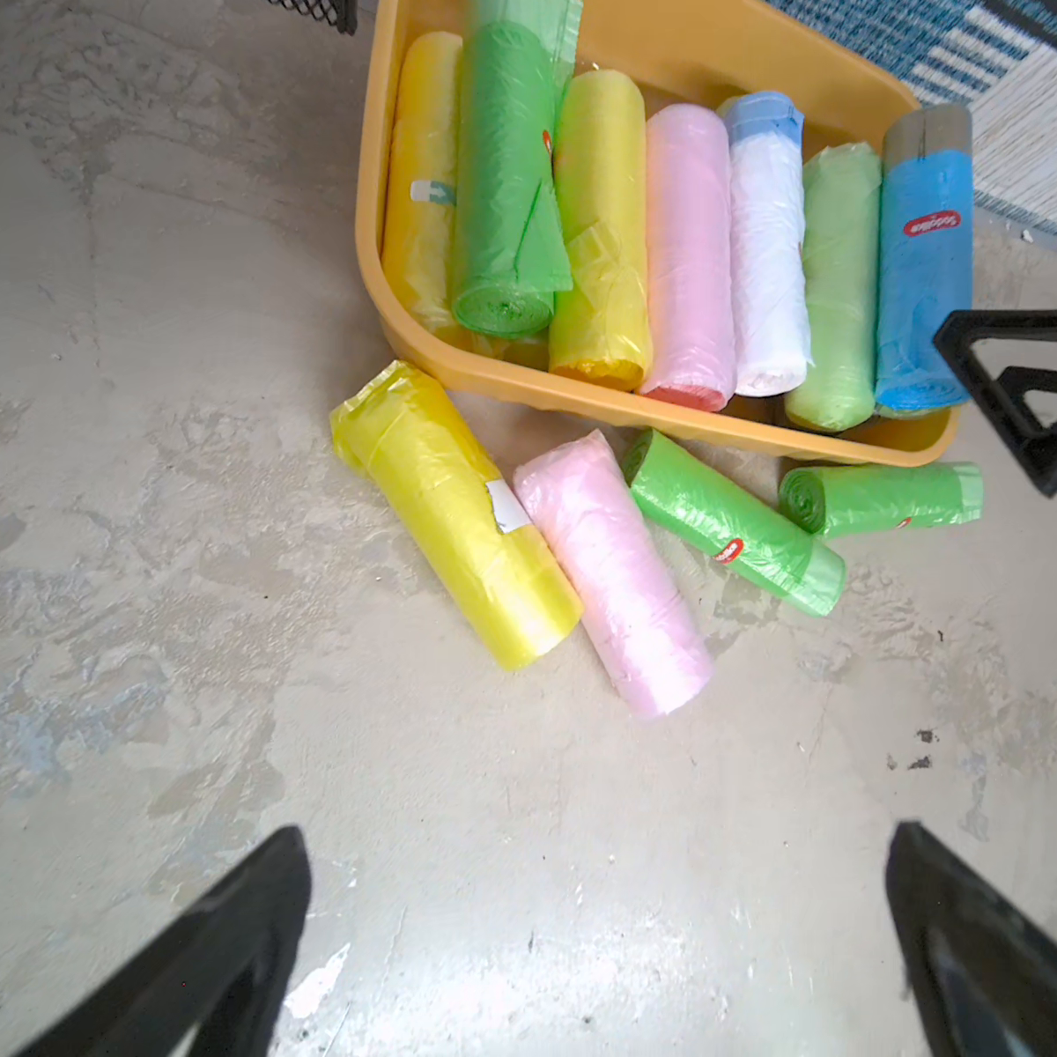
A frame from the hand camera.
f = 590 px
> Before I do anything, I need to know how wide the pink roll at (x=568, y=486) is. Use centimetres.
about 4.2 centimeters
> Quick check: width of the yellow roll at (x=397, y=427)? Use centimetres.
about 4.5 centimeters
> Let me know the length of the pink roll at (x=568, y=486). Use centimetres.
about 13.2 centimeters
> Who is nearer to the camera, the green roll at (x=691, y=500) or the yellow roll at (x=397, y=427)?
the yellow roll
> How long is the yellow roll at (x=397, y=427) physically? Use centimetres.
about 13.4 centimeters
